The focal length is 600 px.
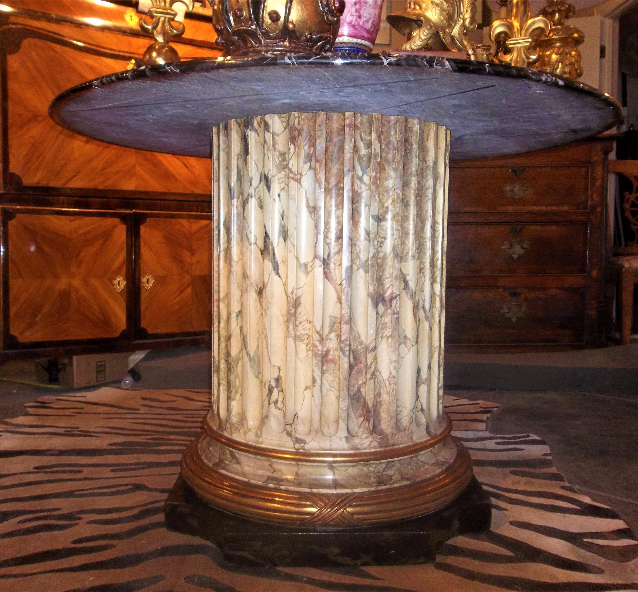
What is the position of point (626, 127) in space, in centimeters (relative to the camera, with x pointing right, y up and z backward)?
(272, 149, -529)

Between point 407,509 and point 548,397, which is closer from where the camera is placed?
point 407,509

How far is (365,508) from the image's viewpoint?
113 centimetres

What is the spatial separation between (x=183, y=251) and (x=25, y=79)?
3.17 feet

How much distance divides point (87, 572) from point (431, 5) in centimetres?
218

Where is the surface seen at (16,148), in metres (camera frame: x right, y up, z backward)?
(-1.23, 0.60, -2.43)

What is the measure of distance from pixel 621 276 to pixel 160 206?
2313mm

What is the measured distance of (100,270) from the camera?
265 centimetres

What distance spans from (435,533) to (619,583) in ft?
1.08

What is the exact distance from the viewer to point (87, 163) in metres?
2.60

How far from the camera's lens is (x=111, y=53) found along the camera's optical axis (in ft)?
8.72

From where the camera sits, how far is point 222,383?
132 centimetres

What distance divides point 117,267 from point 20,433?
967 mm

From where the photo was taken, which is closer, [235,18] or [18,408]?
[235,18]

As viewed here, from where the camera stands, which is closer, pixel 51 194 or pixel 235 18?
pixel 235 18

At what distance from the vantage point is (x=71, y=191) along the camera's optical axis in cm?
257

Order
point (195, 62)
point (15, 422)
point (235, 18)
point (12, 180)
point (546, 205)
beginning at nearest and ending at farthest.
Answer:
point (195, 62), point (235, 18), point (15, 422), point (12, 180), point (546, 205)

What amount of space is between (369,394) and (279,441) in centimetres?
20

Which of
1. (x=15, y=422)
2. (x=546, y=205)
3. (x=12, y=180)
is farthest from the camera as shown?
(x=546, y=205)

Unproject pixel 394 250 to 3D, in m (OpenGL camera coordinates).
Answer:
(0.15, 0.09, -1.19)

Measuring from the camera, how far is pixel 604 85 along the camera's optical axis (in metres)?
3.83

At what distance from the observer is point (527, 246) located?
2869 millimetres

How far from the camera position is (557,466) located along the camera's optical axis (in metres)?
1.72
